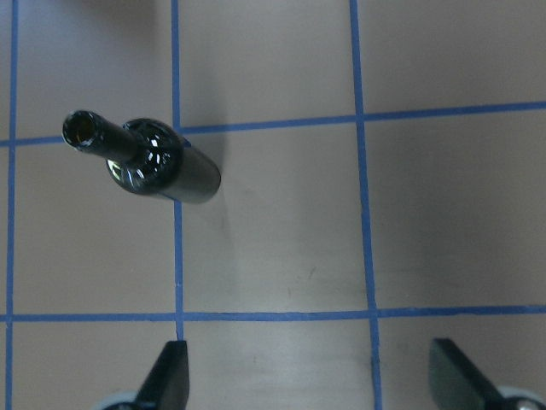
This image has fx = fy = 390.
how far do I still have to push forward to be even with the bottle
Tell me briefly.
18.8 cm more.
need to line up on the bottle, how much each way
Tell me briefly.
That's 12.0 cm left and 7.8 cm up.
